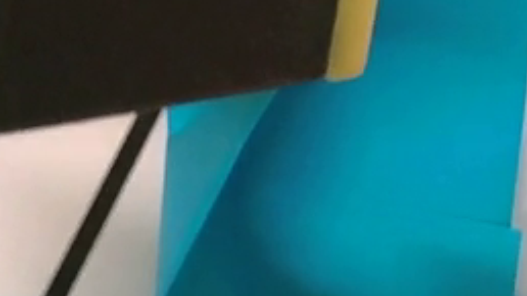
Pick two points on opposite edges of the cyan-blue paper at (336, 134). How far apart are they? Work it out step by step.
Actual size ≈ 5.4 cm
Edges: (170, 129), (519, 140)
Size in pixels = sqrt((519 - 170)^2 + (140 - 129)^2) = 349 px
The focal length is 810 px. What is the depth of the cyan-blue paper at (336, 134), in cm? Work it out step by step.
Distance = focal length * actual size / size in pixels = 810 * 5.4 / 349 = 12.5 cm
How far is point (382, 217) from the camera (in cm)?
12.3
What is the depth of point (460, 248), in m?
0.119
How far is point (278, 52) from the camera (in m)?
0.066
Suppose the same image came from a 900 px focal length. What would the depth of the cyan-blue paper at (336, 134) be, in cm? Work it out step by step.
Distance = focal length * actual size / size in pixels = 900 * 5.4 / 349 = 13.9 cm
